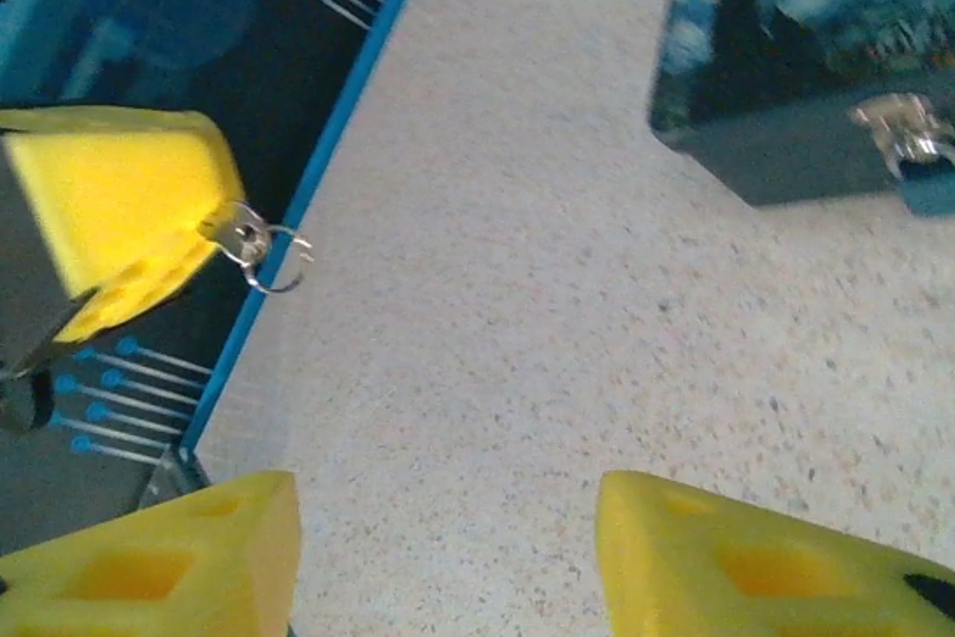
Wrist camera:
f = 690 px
If a cursor that belongs on the key at (241, 237) sat on the padlock at (926, 158) instead, which way would it be off, left or right?
Options: right | left
Answer:
right
Would the key at (241, 237) take up more of the picture if it were relocated to the padlock at (926, 158)'s position?
Options: no | yes
Answer:
no
Which way does the key at (241, 237) travel if it's shoved outward, away from the photo's middle, right or left?
Options: left | right
Answer:
left
